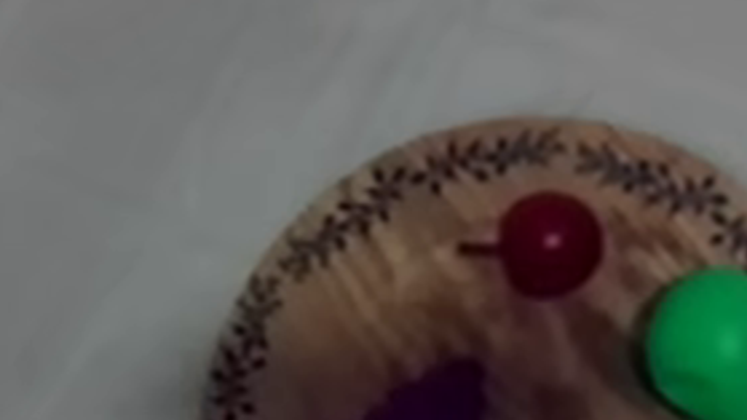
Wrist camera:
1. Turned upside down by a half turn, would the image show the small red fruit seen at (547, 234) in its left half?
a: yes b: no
a
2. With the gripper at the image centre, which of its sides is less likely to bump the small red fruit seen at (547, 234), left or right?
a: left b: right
a
